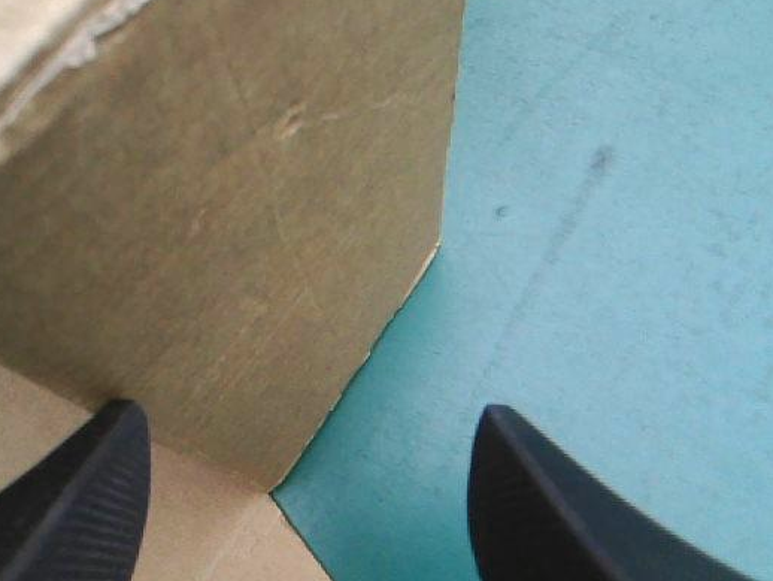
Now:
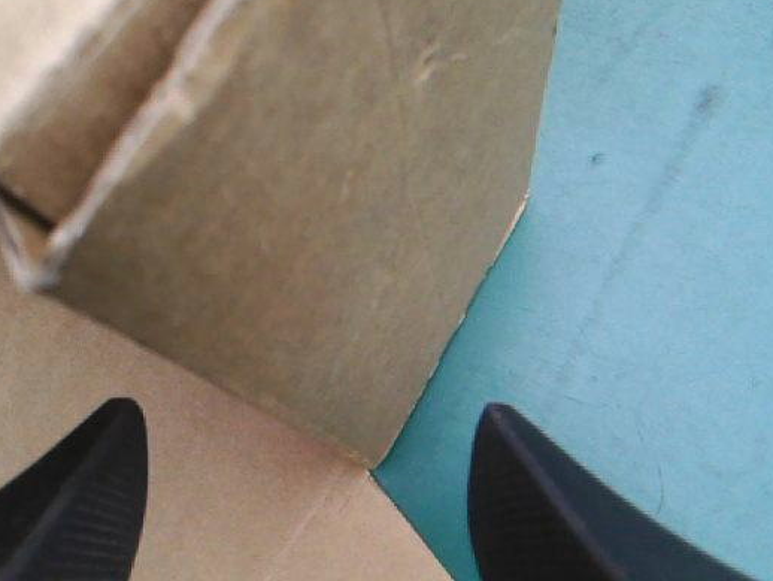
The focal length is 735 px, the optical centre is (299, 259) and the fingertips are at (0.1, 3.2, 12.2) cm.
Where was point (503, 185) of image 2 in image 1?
[404, 233]
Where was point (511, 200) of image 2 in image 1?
[416, 247]
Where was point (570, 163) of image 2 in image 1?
[477, 214]
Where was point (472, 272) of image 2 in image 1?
[373, 312]
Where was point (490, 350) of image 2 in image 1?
[399, 391]
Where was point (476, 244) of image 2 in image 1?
[376, 285]
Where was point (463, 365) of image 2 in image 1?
[371, 404]
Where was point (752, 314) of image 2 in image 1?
[640, 361]
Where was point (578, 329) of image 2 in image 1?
[481, 372]
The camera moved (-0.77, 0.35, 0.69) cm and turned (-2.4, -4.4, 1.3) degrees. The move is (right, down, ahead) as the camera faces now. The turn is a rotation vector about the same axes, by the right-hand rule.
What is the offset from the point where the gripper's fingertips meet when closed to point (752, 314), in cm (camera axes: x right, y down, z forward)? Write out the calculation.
In image 1: (640, 361)
Lens distortion: small
Without the rotation = (640, 361) rotated by (2.4, 4.4, -1.3) degrees = (711, 325)
Parallax in x = 711 − 752 = -41 px
Pixels from centre = 711 − 299 = 412 px
Depth = (focal length × move right − pixels from centre × move ahead) ÷ parallax = (735 × (-0.77) − 412 × 0.69) ÷ (-41) = (-565.95 − 284.28) ÷ (-41) = -850.23 ÷ (-41) = 20.7 cm
Right of the camera ≈ 12.6 cm
Down from the camera ≈ 1.5 cm
From the fingertips = (right, down, depth) − fingertips = (12.6, 1.5, 20.7) − (0.1, 3.2, 12.2) = (12.5, -1.7, 8.5) cm
Between the fingers? no
